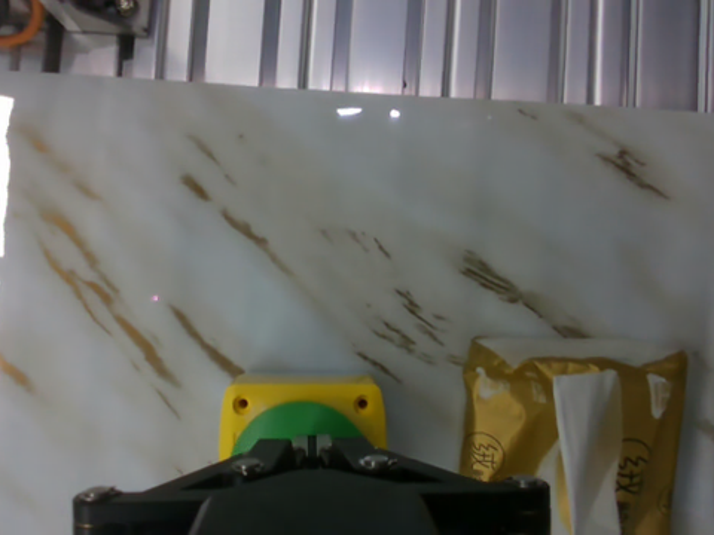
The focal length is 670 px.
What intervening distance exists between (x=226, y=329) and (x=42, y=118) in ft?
0.51

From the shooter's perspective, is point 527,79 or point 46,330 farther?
point 527,79

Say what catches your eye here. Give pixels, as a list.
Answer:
- green dome cap [301,424]

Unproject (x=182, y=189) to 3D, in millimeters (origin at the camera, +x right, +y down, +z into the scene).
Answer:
(-96, -43, 365)

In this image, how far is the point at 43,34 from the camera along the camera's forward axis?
0.37 metres

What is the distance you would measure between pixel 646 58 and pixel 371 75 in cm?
15.4

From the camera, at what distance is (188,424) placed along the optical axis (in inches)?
14.04

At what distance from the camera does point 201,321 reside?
14.19 inches

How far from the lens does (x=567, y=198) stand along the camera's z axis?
374 mm

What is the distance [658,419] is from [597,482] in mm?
43

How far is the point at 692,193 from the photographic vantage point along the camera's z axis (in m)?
0.38

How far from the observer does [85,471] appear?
352 millimetres

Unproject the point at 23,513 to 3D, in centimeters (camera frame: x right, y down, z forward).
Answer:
(-17.6, 13.0, 34.9)

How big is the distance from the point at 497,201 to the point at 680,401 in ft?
0.44

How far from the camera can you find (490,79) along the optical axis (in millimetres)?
379

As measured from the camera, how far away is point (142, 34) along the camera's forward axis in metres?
0.37

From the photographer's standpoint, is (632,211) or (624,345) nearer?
(624,345)
